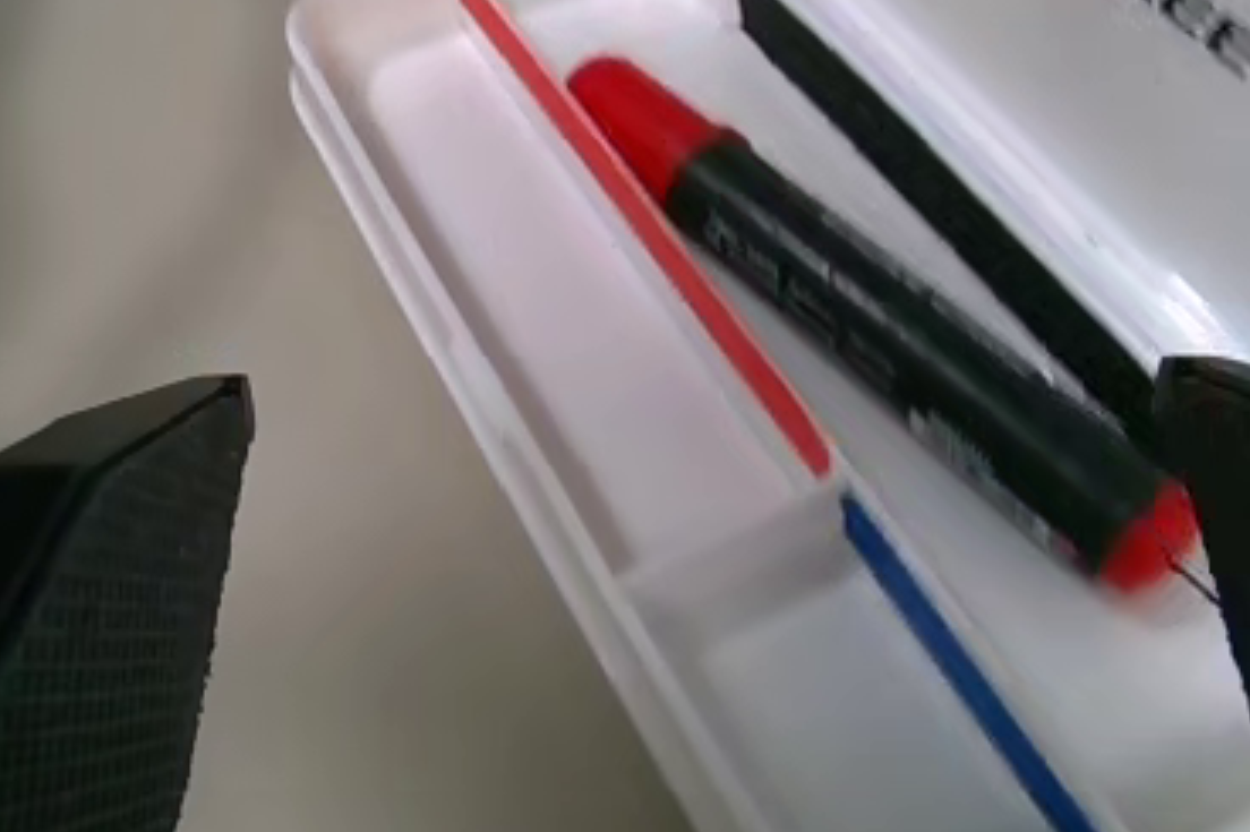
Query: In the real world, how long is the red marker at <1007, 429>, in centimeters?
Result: 12.5 cm.
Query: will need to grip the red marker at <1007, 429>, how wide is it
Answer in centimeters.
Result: 1.7 cm.
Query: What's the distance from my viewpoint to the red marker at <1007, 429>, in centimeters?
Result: 18.7 cm.
